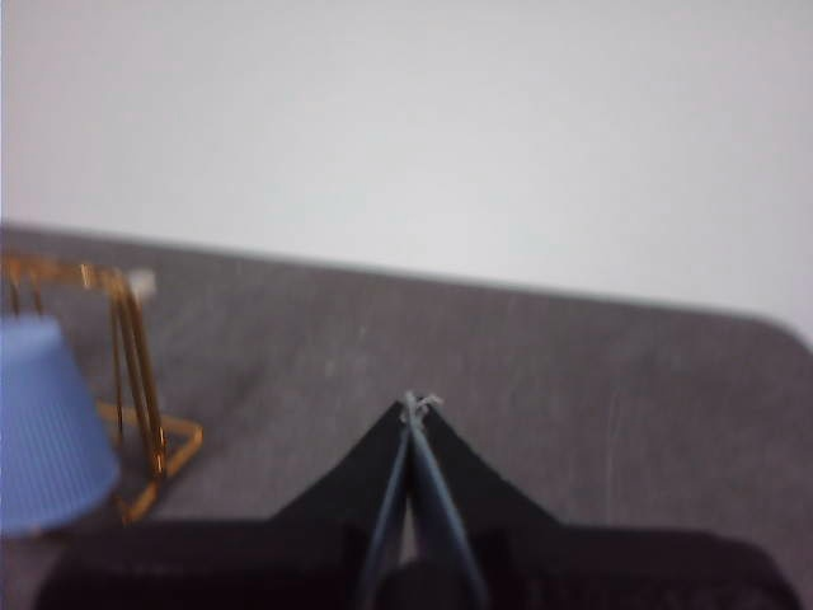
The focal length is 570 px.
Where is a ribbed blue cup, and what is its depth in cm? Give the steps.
Location: (57, 458)
Opposite edges: (59, 325), (59, 525)
Size in the image = 525 − 325 = 200 px
Real size ≈ 11.4 cm
Distance = focal length × real size / size in the image = 570 × 11.4 / 200 = 32.5 cm
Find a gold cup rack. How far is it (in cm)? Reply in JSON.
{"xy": [23, 270], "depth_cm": 36.4}
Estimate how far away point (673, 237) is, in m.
0.76
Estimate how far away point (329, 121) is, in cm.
74.1
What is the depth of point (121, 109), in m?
0.76
